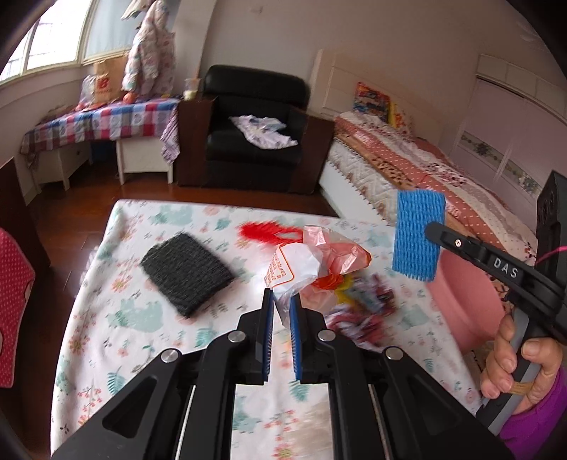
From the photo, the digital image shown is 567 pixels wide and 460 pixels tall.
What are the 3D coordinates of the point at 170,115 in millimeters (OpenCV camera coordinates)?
(-606, -681, 934)

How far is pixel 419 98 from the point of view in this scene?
162.2 centimetres

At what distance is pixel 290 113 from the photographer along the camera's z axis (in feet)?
4.65

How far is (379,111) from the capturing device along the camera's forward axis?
1.56 m

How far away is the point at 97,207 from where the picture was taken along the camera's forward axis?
3.050 feet

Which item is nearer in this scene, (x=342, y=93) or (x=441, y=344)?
(x=441, y=344)

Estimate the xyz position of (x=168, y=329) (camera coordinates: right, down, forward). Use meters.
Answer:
(-0.114, 0.089, 0.183)

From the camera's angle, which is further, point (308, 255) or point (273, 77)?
point (273, 77)

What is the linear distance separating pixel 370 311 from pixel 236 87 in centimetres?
166.3

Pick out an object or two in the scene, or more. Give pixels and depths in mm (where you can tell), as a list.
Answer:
- pink bin (464, 294): 376 mm
- black foam net (188, 274)
- blue foam net (418, 235)
- red foam net (262, 232)
- flowered tablecloth (142, 219): 275 mm

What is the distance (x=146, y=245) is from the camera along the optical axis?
25.0cm

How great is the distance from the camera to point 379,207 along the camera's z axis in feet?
3.01

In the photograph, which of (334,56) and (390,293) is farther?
(334,56)

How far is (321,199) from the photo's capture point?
4.866 ft

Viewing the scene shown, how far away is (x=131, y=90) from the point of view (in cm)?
89.6

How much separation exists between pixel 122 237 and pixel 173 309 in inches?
5.44

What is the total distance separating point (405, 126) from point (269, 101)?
51.56 inches

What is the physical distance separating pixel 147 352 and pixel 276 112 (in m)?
1.67
